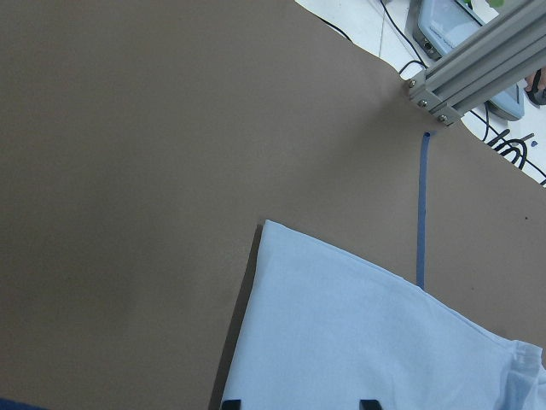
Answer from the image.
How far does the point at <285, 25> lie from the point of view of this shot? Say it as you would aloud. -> Thirty-eight centimetres.
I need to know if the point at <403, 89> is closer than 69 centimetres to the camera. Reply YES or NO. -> YES.
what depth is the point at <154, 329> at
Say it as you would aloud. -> Twenty-three centimetres.
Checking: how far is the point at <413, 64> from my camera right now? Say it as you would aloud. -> Seventy centimetres.
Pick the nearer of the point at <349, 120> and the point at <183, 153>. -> The point at <183, 153>.
